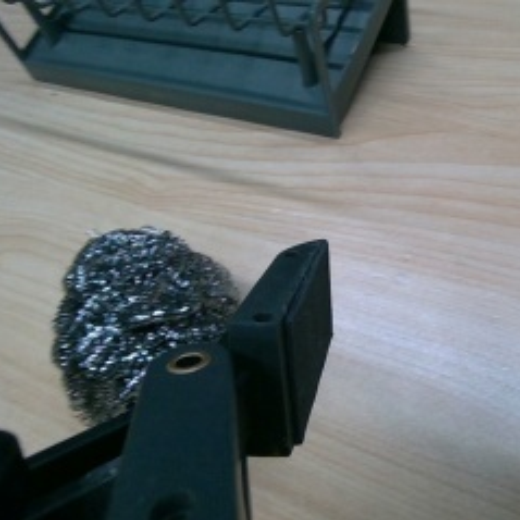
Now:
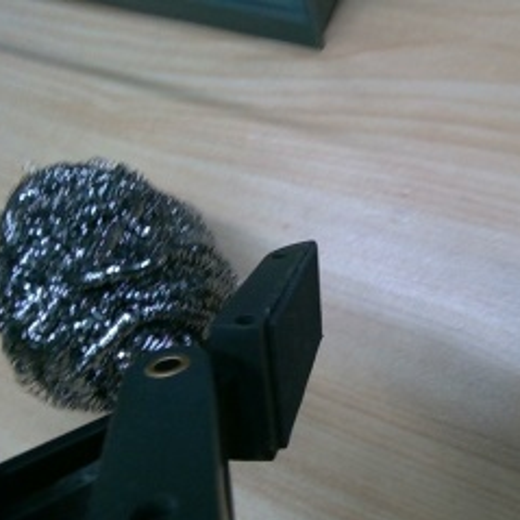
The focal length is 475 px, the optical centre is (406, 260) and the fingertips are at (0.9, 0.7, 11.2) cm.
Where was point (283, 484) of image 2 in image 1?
[288, 516]
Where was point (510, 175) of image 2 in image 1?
[499, 242]
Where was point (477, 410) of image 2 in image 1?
[466, 449]
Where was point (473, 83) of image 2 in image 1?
[468, 165]
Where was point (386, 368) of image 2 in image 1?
[385, 411]
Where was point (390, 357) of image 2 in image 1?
[389, 401]
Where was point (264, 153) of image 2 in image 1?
[286, 224]
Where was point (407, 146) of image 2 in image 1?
[410, 218]
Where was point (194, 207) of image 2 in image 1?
[224, 267]
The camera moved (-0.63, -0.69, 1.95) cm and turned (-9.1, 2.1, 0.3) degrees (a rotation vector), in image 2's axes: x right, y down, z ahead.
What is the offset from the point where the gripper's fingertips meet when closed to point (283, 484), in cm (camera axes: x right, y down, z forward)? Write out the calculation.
In image 1: (288, 516)
Lens distortion: small
Without the rotation = (288, 516) rotated by (9.1, -2.1, -0.3) degrees = (279, 428)
Disparity in y = 428 − 484 = -56 px
Pixels from centre = 428 − 260 = 168 px
Depth = (focal length × move down − pixels from centre × move ahead) ÷ disparity = (475 × (-0.69) − 168 × 1.95) ÷ (-56) = (-327.75 − 327.6) ÷ (-56) = -655.35 ÷ (-56) = 11.7 cm
Right of the camera = (x − centre x) × depth ÷ focal length = (283 − 406) × 11.7 ÷ 475 = -3.0 cm
Down from the camera = (y − centre y) × depth ÷ focal length = (484 − 260) × 11.7 ÷ 475 = 5.5 cm
From the fingertips = (right, down, depth) − fingertips = (-3.0, 5.5, 11.7) − (0.9, 0.7, 11.2) = (-3.9, 4.8, 0.5) cm
If I closed now, would that point be between the fingertips? no
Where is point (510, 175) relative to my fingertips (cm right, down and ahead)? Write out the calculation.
In image 1: (499, 242)
Lens distortion: small
Without the rotation = (499, 242) rotated by (9.1, -2.1, -0.3) degrees = (482, 165)
Disparity in x = 482 − 510 = -28 px
Pixels from centre = 482 − 406 = 76 px
Depth = (focal length × move right − pixels from centre × move ahead) ÷ disparity = (475 × (-0.63) − 76 × 1.95) ÷ (-28) = (-299.25 − 148.2) ÷ (-28) = -447.45 ÷ (-28) = 16.0 cm
Right of the camera = (x − centre x) × depth ÷ focal length = (510 − 406) × 16.0 ÷ 475 = 3.5 cm
Down from the camera = (y − centre y) × depth ÷ focal length = (175 − 260) × 16.0 ÷ 475 = -2.9 cm
From the fingertips = (right, down, depth) − fingertips = (3.5, -2.9, 16.0) − (0.9, 0.7, 11.2) = (2.6, -3.6, 4.8) cm
If I closed now, would that point be between the fingertips? no
